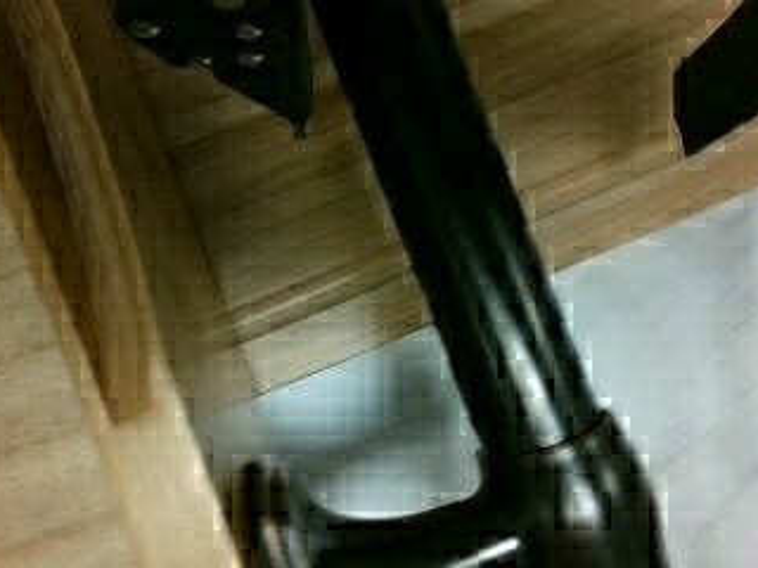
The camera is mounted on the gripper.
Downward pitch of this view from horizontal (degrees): 84
